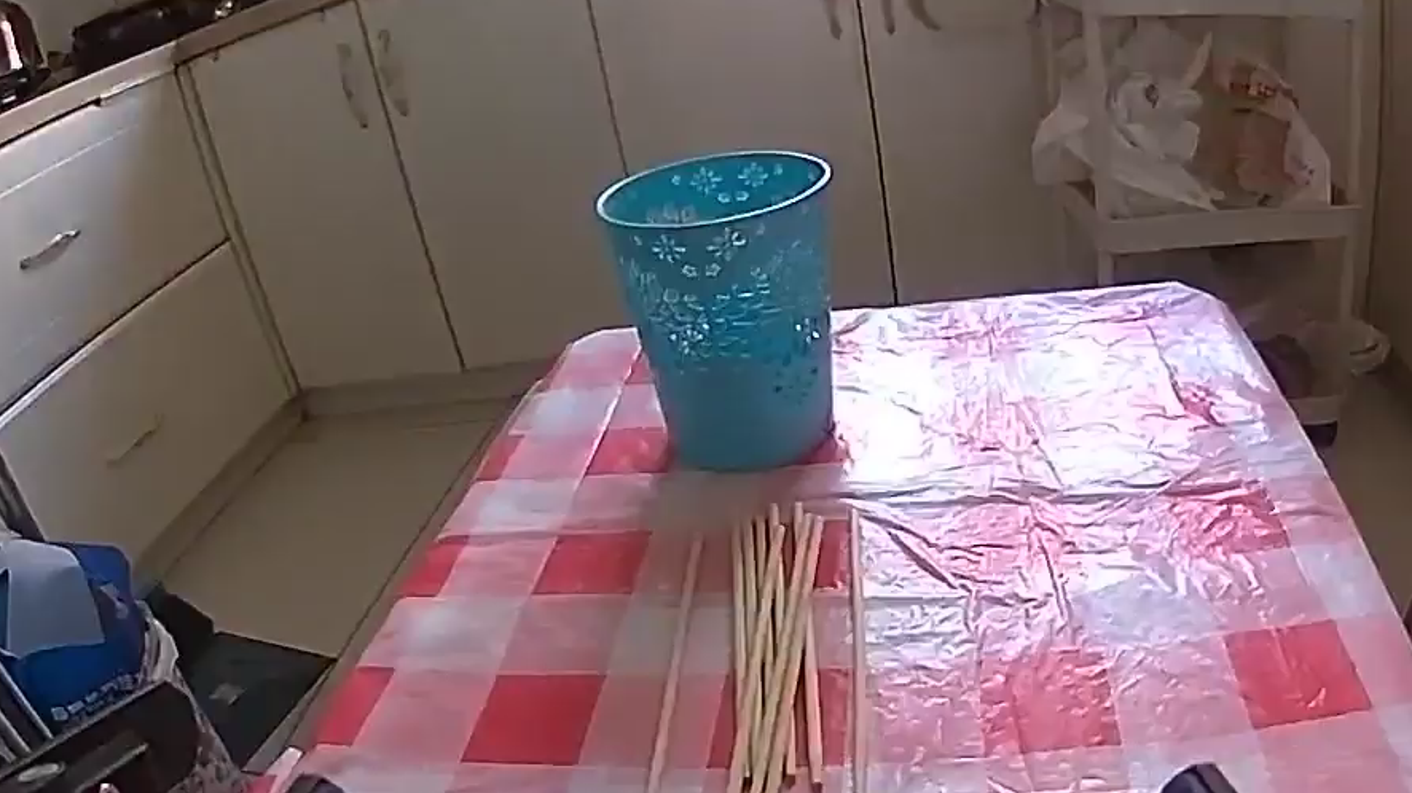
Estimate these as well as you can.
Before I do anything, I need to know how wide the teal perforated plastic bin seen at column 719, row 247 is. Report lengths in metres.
0.108 metres
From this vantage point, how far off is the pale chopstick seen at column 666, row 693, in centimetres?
42.3 centimetres
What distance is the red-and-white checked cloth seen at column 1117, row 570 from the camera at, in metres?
0.440 metres
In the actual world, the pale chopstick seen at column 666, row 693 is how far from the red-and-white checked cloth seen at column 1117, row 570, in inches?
8.5 inches
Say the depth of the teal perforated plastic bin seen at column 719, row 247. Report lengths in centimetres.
48.0 centimetres
